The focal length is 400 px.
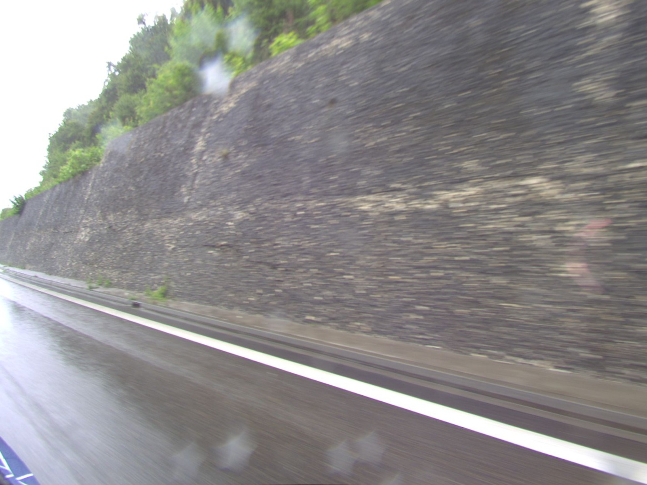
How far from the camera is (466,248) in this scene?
17.7ft

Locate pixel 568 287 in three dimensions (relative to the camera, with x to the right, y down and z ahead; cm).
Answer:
(269, 48, 452)

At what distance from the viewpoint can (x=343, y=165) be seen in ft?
23.9

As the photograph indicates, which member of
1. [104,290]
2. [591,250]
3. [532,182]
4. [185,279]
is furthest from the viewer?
[104,290]

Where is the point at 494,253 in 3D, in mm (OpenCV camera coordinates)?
(2139, 130, 5122)

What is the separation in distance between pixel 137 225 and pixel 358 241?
9.29 metres

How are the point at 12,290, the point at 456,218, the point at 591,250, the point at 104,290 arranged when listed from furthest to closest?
the point at 12,290 > the point at 104,290 > the point at 456,218 > the point at 591,250

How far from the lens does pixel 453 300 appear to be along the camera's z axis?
523 centimetres

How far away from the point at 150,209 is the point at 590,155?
11707mm

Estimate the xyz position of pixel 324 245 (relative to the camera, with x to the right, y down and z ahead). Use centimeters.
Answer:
(1, 5, 711)

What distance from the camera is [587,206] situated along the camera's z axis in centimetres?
466

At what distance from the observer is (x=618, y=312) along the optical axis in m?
4.14

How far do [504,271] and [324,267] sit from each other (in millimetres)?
2940

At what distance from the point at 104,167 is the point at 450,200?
56.0ft

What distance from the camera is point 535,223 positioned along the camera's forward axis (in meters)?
4.89

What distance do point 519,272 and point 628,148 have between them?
66.7 inches

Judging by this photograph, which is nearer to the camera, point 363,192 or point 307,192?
point 363,192

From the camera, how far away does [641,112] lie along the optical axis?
446 cm

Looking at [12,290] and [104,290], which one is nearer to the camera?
[104,290]

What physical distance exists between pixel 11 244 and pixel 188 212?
28.7 m

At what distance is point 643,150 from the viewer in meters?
4.37

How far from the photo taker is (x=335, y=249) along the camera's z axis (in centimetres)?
696

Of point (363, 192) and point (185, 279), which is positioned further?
point (185, 279)
